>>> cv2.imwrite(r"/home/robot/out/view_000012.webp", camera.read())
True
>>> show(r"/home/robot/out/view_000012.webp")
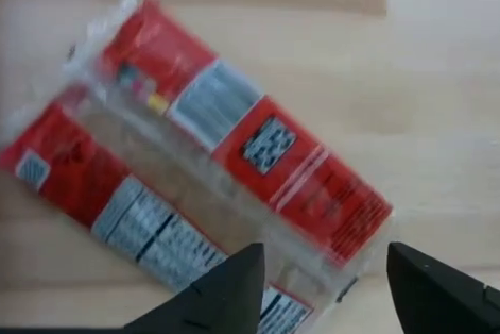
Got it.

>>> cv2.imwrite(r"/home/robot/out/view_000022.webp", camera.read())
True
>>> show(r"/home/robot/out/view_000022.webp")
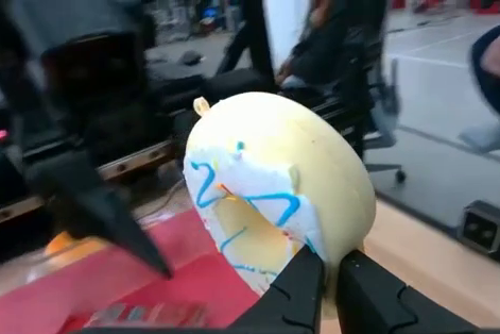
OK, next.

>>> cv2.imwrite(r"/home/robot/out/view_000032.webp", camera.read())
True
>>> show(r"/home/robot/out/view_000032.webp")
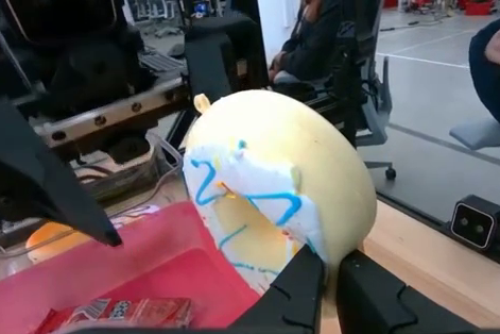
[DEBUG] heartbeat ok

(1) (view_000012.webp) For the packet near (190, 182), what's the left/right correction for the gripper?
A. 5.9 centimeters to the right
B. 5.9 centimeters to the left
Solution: B
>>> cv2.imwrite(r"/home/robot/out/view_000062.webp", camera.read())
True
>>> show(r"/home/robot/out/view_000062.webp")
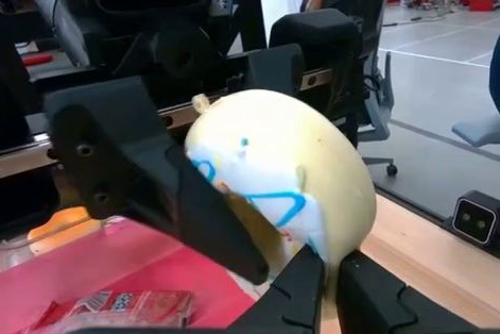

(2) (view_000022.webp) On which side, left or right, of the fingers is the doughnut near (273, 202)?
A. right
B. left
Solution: B
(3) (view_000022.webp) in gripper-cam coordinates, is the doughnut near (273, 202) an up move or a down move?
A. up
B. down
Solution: A
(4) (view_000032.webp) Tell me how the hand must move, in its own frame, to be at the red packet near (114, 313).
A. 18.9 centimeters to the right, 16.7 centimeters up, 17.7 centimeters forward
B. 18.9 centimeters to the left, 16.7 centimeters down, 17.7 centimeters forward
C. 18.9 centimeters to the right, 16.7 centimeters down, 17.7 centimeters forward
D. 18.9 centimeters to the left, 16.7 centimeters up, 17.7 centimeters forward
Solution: B
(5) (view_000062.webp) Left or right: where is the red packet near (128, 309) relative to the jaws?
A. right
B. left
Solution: B
